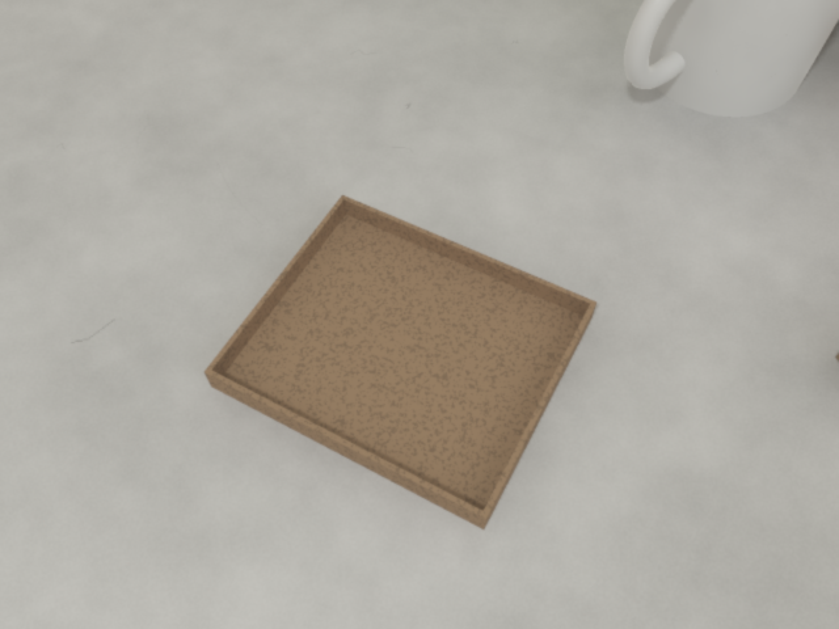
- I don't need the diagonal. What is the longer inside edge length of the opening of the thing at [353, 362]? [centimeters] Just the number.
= 10.8
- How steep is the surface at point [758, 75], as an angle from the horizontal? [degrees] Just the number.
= 87
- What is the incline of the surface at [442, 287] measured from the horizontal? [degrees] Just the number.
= 0
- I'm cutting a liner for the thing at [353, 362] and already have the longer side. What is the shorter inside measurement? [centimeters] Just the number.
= 9.0
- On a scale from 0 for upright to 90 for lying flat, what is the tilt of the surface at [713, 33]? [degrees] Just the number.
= 3
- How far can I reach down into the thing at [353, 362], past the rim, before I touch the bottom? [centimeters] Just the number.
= 1.0
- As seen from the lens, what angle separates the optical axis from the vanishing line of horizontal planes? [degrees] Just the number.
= 58
